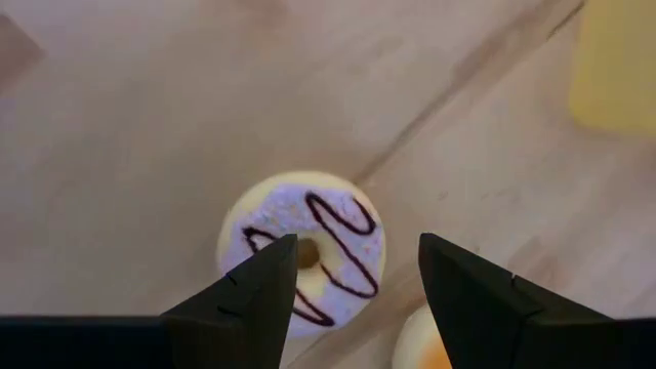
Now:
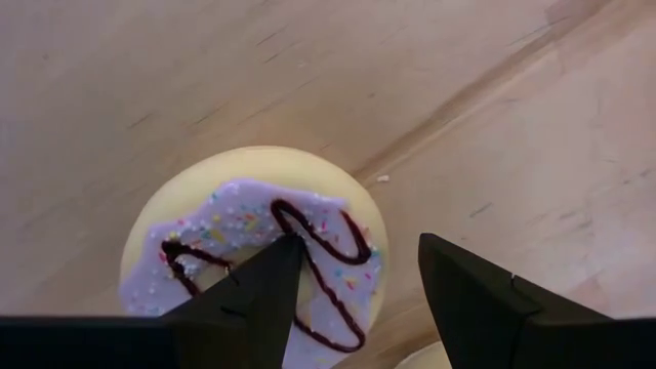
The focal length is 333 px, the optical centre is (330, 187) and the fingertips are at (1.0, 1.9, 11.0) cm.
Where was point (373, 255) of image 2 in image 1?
[377, 227]
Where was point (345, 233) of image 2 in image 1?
[358, 213]
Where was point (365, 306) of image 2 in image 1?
[376, 263]
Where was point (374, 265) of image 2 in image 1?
[379, 234]
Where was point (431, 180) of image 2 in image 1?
[403, 182]
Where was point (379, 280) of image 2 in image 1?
[382, 244]
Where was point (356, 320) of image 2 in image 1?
[371, 274]
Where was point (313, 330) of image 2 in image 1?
[344, 285]
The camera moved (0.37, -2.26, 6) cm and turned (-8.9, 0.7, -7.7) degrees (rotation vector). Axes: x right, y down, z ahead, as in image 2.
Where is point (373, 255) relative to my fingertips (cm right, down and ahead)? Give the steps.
Same point in image 1: (377, 227)
Lens distortion: small
Corrected for the turn = (377, 227) rotated by (8.9, -0.7, 7.7) degrees = (370, 181)
Parallax in y = 181 - 255 = -74 px
Pixels from centre = 181 - 187 = -6 px
Depth = (focal length * move down - pixels from centre * move ahead) / parallax = (333 * (-2.26) - (-6) * 6) / (-74) = (-752.58 - (-36)) / (-74) = -716.58 / (-74) = 9.7 cm
Right of the camera = (x - centre x) * depth / focal length = (373 - 330) * 9.7 / 333 = 1.3 cm
Down from the camera = (y - centre y) * depth / focal length = (255 - 187) * 9.7 / 333 = 2.0 cm
Offset = (right, down, depth) - fingertips = (1.3, 2.0, 9.7) - (1.0, 1.9, 11.0) = (0.3, 0.1, -1.3) cm
Would closing now pinch that exact spot? yes
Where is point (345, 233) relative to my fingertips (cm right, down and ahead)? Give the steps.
Same point in image 1: (358, 213)
Lens distortion: small
Corrected for the turn = (358, 213) rotated by (8.9, -0.7, 7.7) degrees = (354, 165)
Parallax in y = 165 - 233 = -68 px
Pixels from centre = 165 - 187 = -22 px
Depth = (focal length * move down - pixels from centre * move ahead) / parallax = (333 * (-2.26) - (-22) * 6) / (-68) = (-752.58 - (-132)) / (-68) = -620.58 / (-68) = 9.1 cm
Right of the camera = (x - centre x) * depth / focal length = (345 - 330) * 9.1 / 333 = 0.4 cm
Down from the camera = (y - centre y) * depth / focal length = (233 - 187) * 9.1 / 333 = 1.3 cm
Offset = (right, down, depth) - fingertips = (0.4, 1.3, 9.1) - (1.0, 1.9, 11.0) = (-0.6, -0.6, -1.9) cm
Would closing now pinch that exact spot? maybe
